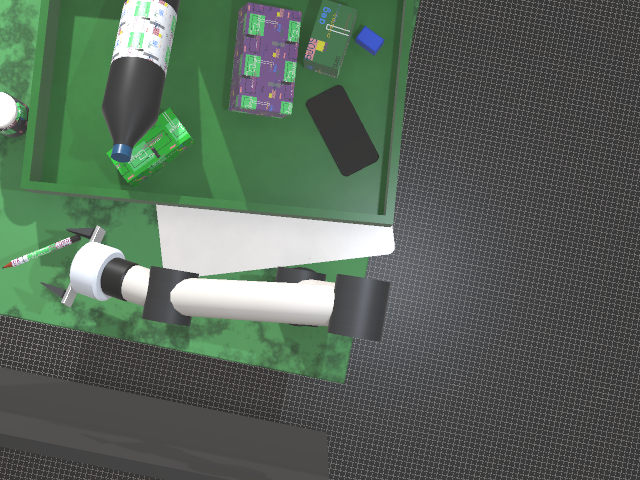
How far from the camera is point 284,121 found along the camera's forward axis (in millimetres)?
1874

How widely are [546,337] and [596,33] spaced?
0.725 meters

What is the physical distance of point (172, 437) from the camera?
6.749 feet

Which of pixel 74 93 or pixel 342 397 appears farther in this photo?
pixel 342 397

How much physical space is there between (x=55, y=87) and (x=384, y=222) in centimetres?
59.7

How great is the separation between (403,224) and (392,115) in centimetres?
76.8

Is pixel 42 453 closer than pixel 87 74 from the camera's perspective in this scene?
Yes

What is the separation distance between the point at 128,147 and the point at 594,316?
1333 millimetres

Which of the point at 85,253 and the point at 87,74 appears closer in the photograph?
the point at 85,253

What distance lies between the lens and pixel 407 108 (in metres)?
2.633

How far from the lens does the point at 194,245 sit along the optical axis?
1.867 meters

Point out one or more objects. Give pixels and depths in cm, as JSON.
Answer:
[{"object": "block", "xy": [369, 40], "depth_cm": 184.7}, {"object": "box", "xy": [330, 38], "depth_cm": 180.4}]

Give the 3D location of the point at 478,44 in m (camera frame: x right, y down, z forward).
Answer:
(0.373, -0.460, 2.640)

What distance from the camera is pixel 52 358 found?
2604mm

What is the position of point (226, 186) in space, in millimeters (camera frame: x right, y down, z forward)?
(-156, -89, 1869)

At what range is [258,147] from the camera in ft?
6.143

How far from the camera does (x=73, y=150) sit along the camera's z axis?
73.71 inches

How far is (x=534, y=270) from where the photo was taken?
2.614m
